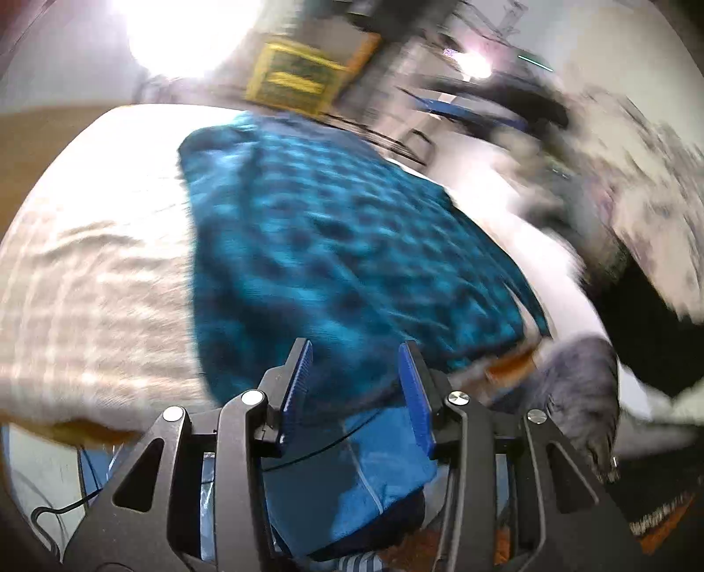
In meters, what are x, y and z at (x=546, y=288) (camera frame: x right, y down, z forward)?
(0.954, 0.042, 1.093)

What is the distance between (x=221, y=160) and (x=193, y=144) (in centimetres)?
7.6

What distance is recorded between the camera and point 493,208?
1.38 m

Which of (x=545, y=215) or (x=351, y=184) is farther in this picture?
(x=351, y=184)

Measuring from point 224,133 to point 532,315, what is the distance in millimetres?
794

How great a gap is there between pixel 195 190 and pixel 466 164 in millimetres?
1675

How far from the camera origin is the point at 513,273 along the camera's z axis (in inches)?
24.64

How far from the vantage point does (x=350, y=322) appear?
0.27 meters

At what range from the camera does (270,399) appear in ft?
0.27

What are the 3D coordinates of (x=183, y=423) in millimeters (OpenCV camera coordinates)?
(-54, 45, 64)

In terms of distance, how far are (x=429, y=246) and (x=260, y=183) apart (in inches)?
11.61

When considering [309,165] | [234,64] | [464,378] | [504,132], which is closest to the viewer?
[504,132]

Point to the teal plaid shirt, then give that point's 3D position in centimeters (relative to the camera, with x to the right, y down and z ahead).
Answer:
(335, 247), at (-2.4, -4.2, 34.1)

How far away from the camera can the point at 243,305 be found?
0.24m

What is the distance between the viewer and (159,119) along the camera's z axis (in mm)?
417

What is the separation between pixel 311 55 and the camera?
2.725 feet

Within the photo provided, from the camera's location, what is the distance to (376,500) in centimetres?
35.7

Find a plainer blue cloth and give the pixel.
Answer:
[352,475]
